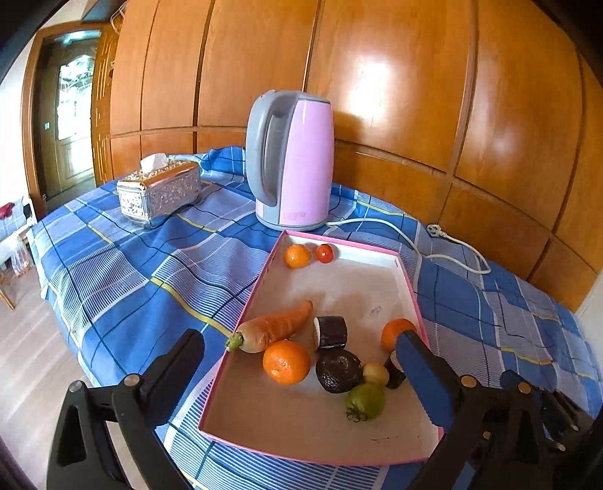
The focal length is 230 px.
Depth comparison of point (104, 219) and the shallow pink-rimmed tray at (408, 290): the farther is point (104, 219).
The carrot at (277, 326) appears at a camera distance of 198 mm.
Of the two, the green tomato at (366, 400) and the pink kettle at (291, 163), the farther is the pink kettle.
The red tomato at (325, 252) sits 333 mm from the camera.
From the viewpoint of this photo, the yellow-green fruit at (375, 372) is 180 mm away.
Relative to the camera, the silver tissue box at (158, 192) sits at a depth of 368 mm.
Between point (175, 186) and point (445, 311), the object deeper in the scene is point (175, 186).
